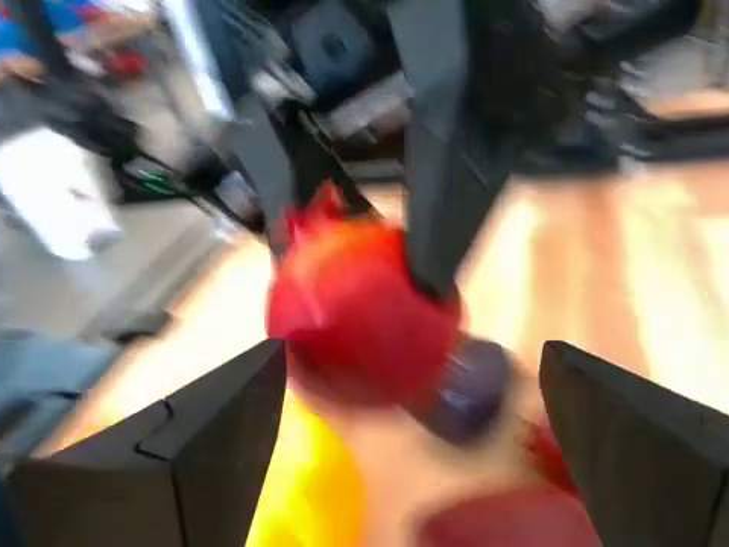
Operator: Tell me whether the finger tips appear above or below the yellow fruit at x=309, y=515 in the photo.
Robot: Above
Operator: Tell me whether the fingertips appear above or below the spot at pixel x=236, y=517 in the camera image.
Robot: Above
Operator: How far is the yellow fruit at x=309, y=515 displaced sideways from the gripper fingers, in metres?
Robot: left 0.035
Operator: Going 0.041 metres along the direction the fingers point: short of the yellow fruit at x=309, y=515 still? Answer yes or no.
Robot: Yes
